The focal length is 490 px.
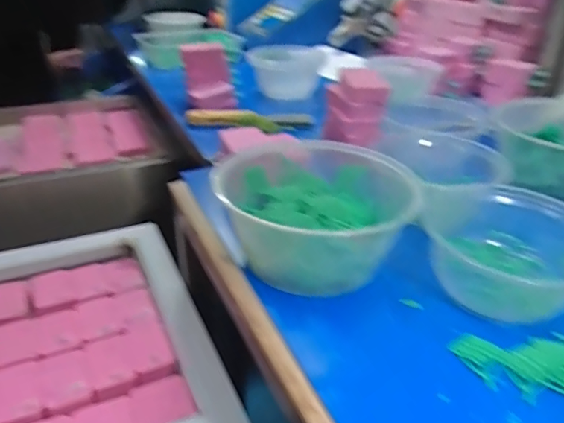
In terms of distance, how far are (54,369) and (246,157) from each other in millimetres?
320

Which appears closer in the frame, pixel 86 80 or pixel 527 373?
pixel 527 373

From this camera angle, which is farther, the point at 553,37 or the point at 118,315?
the point at 553,37

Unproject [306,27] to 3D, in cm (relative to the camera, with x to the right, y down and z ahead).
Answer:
(5.3, -40.0, 105.4)

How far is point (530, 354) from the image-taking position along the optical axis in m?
0.335

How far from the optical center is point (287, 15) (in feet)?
3.506

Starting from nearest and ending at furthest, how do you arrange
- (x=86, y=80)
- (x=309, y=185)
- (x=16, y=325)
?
(x=309, y=185) → (x=16, y=325) → (x=86, y=80)

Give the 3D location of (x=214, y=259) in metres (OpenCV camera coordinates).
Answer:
(-0.060, 0.043, 0.431)

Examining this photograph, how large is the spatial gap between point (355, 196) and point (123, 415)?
329 millimetres

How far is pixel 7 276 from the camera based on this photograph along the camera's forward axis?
0.655 metres

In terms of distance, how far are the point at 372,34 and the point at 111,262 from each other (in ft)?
2.535

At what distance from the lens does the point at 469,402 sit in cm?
30.3

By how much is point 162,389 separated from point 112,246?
26.4 centimetres

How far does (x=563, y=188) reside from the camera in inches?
20.63

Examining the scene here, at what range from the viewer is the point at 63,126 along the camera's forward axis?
1.059 meters

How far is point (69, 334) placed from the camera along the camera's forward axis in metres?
0.571

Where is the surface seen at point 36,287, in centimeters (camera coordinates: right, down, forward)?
(-32.6, 10.1, 64.2)

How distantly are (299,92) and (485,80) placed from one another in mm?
320

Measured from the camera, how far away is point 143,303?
2.071ft

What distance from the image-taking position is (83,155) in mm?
909

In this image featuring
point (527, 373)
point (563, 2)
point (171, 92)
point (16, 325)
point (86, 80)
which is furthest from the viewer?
point (86, 80)

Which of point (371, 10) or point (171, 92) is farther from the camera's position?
point (371, 10)

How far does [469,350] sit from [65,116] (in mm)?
975
